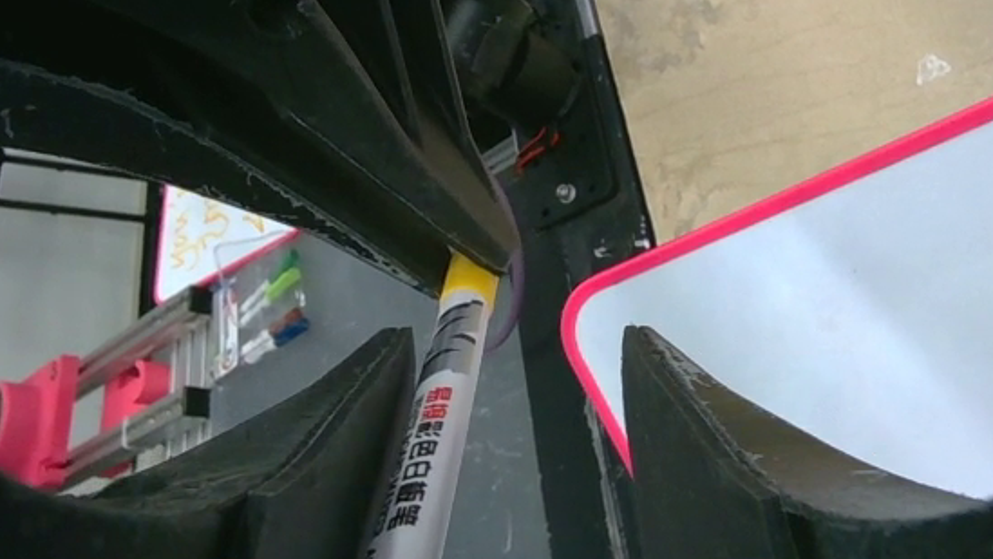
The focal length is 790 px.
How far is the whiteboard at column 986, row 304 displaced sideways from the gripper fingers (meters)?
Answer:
right by 0.131
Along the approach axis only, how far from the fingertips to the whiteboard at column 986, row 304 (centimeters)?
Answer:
4.7
